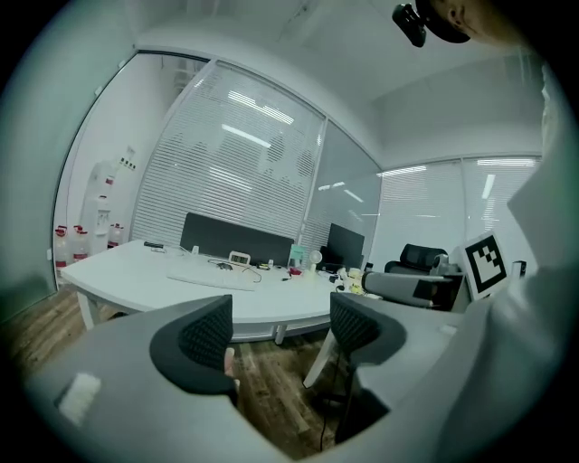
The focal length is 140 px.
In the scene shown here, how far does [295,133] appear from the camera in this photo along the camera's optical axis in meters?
1.123

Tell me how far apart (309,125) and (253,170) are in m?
0.825

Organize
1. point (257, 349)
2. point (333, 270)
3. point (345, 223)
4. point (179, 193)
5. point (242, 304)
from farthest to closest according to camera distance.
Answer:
point (345, 223)
point (333, 270)
point (257, 349)
point (179, 193)
point (242, 304)

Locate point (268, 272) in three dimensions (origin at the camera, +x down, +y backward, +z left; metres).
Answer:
(0.280, -0.874, 0.132)

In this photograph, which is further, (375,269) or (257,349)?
(375,269)

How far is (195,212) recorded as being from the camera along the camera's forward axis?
2.633 ft

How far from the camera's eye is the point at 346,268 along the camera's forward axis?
1.320 metres

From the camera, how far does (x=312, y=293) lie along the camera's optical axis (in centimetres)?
69.8

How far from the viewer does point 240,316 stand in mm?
362

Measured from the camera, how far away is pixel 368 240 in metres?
1.737

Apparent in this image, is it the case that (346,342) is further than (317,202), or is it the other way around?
(317,202)

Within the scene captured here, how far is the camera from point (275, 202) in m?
1.076

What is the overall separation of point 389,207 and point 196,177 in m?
2.300

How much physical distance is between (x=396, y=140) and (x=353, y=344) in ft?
9.697

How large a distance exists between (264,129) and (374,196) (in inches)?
67.13

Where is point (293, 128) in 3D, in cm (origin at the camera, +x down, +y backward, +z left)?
(-95.7, -111.2, -5.0)

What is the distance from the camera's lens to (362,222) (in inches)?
64.46

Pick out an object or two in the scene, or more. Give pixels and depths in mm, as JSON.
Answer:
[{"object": "keyboard", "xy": [204, 279], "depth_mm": 475}]
